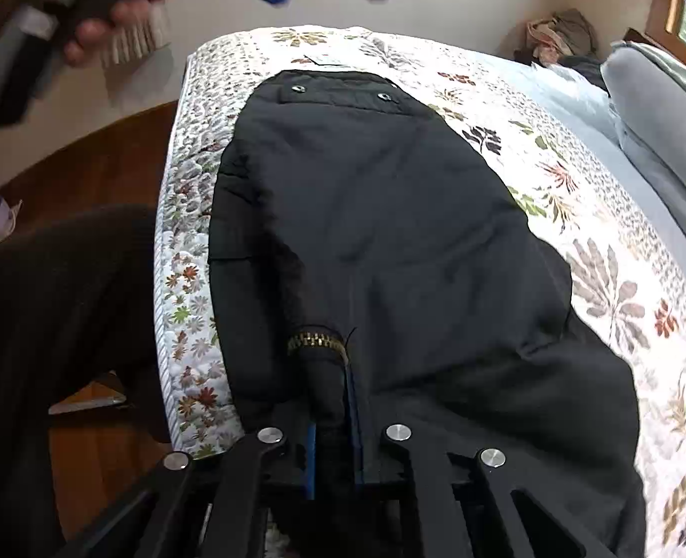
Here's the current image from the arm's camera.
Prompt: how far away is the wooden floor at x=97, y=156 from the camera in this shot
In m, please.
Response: About 0.979m.

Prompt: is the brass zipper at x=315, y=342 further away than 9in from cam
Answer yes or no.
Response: no

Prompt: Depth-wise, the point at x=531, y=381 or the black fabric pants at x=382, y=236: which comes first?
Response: It's the point at x=531, y=381.

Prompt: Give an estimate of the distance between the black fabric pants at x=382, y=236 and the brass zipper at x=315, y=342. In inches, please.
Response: Close to 3.2in.

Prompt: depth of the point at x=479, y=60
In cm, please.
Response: About 68.2cm from the camera.

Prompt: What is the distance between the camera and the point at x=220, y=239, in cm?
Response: About 19.3cm.

